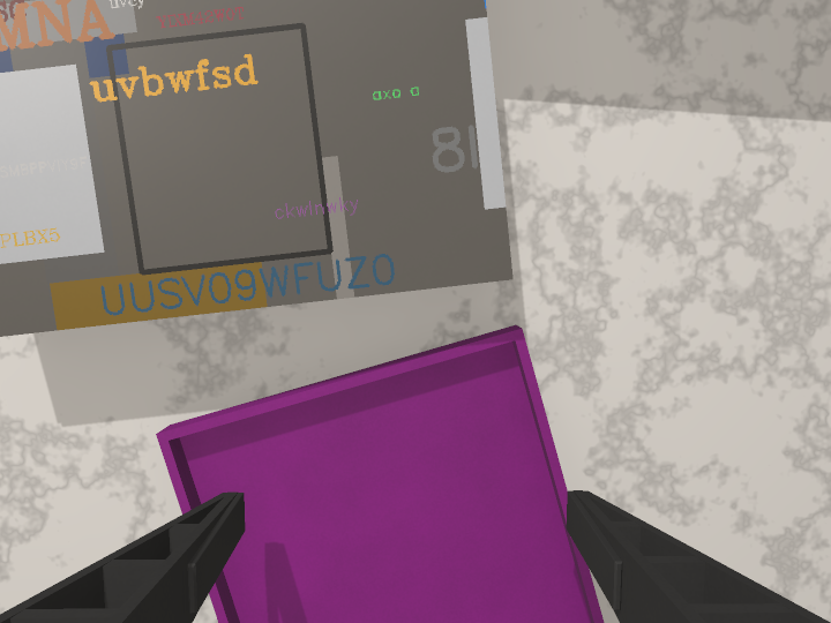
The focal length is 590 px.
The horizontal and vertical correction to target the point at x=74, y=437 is 0.10 m to the left and 0.01 m up.
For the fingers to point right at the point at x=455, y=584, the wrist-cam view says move down.
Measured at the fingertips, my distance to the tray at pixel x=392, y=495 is 0.02 m.
